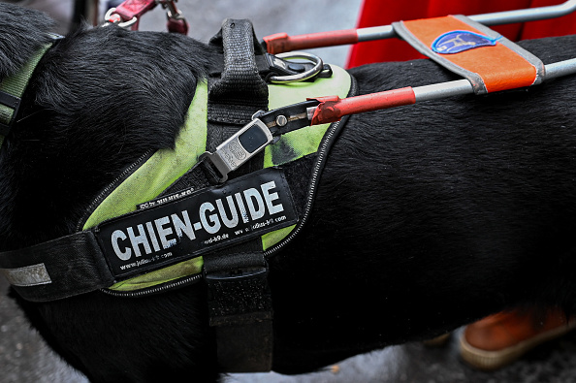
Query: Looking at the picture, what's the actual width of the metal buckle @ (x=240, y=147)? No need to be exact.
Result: ~2 centimetres
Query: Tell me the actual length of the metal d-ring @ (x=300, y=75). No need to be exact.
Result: ~5 centimetres
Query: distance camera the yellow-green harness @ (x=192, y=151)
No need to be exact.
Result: ~65 centimetres
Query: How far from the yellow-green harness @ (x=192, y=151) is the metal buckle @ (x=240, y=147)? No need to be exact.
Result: ~4 centimetres
